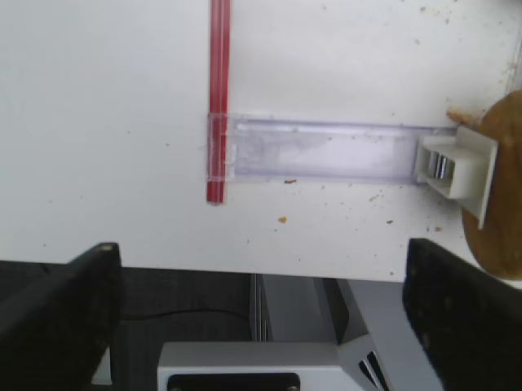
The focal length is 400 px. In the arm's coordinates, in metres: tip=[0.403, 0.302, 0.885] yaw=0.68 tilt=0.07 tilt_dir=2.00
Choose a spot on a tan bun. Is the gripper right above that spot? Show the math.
Tan bun: at (501, 186)
Going straight down, the gripper lands at: (257, 163)
Offset right in the image ~ 0.107 m
Offset up in the image ~ 0.003 m
Image right, in the arm's axes = (cos(yaw), sin(yaw)) = (cos(0.68), sin(0.68)) = (0.778, 0.629)
Image up, in the arm's axes = (-sin(yaw), cos(yaw)) = (-0.629, 0.778)
Move = offset right * image right + offset up * image up = 0.107 * (0.778, 0.629) + 0.003 * (-0.629, 0.778) = (0.081, 0.070) m
Target = tip + move = (0.403, 0.302) + (0.081, 0.070) = (0.484, 0.372) m
Length of the move = sqrt(0.081**2 + 0.070**2) = 0.107 m
Lined up (within 0.02 m)? 0.107 >= 0.02, so no
